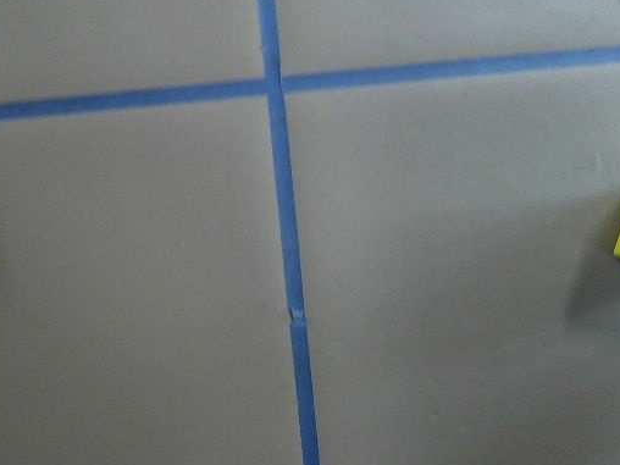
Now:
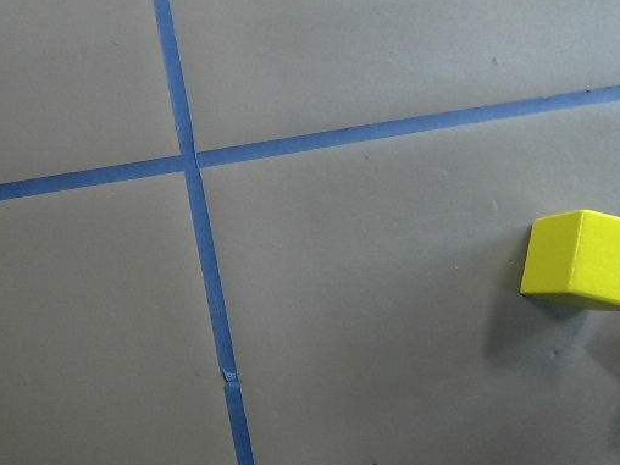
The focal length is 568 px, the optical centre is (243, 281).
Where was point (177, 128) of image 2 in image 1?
[264, 49]
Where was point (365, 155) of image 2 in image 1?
[464, 92]
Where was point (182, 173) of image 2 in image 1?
[265, 98]
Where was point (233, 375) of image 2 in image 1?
[301, 313]
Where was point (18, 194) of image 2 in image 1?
[96, 109]
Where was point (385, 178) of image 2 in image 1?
[482, 119]
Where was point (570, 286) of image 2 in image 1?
out of view
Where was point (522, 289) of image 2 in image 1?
[616, 251]
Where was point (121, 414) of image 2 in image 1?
[185, 342]
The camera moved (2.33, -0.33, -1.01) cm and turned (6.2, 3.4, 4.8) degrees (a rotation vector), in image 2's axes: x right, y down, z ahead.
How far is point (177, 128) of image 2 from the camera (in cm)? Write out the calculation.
Same point in image 1: (264, 49)
Lens distortion: small
With the camera's turn undone = (264, 49) rotated by (-6.2, -3.4, -4.8) degrees = (214, 118)
Parallax in x = 214 − 177 = 37 px
Pixels from centre = 214 − 243 = -29 px
Depth = (focal length × move right − pixels from centre × move ahead) ÷ parallax = (568 × 2.33 − (-29) × (-1.01)) ÷ 37 = (1323.44 − 29.29) ÷ 37 = 1294.15 ÷ 37 = 35.0 cm
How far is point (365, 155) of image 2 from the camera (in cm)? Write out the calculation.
Same point in image 1: (464, 92)
Lens distortion: small
With the camera's turn undone = (464, 92) rotated by (-6.2, -3.4, -4.8) degrees = (407, 146)
Parallax in x = 407 − 365 = 42 px
Pixels from centre = 407 − 243 = 164 px
Depth = (focal length × move right − pixels from centre × move ahead) ÷ parallax = (568 × 2.33 − 164 × (-1.01)) ÷ 42 = (1323.44 − (-165.64)) ÷ 42 = 1489.08 ÷ 42 = 35.5 cm
